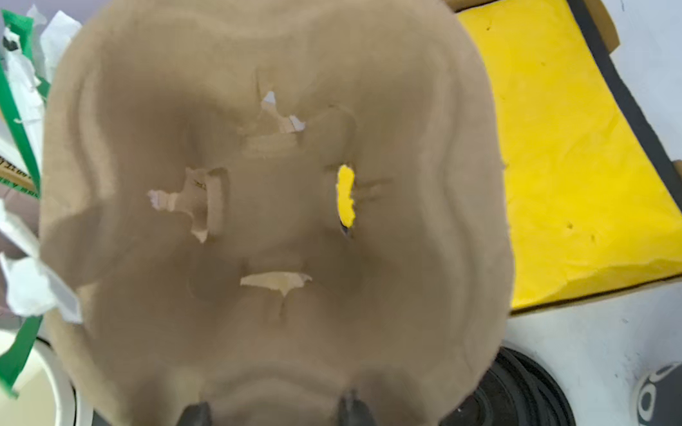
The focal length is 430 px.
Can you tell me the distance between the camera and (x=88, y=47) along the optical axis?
0.296ft

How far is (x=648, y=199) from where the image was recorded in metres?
0.30

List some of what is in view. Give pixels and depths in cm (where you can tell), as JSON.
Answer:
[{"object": "yellow-lined box", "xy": [576, 152], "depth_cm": 31.5}, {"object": "brown pulp cup carrier", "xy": [263, 177]}]

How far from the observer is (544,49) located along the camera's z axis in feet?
1.09

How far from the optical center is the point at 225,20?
0.328ft

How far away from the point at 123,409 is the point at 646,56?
0.42 metres

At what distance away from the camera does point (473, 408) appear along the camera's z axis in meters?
0.28

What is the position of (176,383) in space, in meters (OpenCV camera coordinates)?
(-0.038, 0.036, 0.098)

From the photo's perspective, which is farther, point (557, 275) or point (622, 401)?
point (622, 401)

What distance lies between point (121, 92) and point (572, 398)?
327 millimetres

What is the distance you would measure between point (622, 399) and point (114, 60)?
1.147 ft

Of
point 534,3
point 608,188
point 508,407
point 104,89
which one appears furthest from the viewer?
point 534,3

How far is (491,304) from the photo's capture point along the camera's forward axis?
0.10 m

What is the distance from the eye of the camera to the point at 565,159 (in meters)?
0.31

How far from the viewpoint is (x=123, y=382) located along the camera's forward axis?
9.1cm

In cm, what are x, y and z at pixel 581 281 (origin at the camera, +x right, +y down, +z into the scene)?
(14.1, 3.7, 29.2)

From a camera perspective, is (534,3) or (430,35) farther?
(534,3)

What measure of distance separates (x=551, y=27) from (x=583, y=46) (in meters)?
0.02
